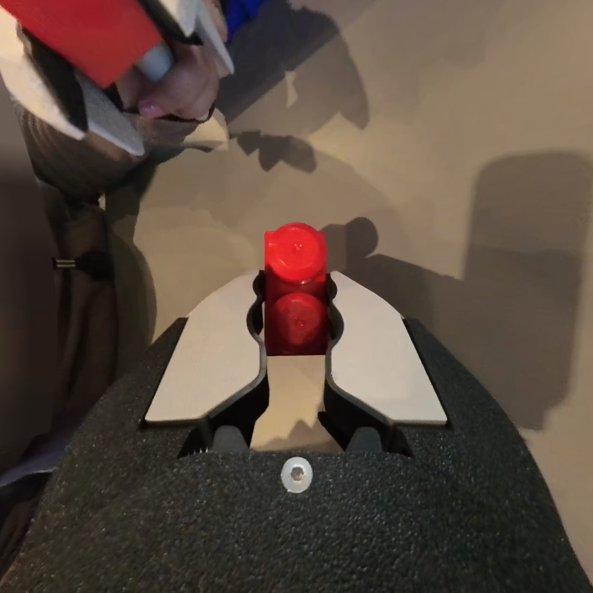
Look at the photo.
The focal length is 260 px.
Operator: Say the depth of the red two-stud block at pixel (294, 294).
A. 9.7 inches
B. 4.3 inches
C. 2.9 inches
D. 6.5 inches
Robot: B.
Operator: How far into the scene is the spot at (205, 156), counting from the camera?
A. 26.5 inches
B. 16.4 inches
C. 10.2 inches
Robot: C.
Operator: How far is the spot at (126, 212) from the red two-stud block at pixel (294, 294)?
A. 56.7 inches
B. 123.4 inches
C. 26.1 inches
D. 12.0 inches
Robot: D.
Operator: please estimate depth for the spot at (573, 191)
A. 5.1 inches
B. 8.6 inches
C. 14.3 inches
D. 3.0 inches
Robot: A.
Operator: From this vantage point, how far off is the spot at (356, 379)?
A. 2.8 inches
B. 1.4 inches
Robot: A.
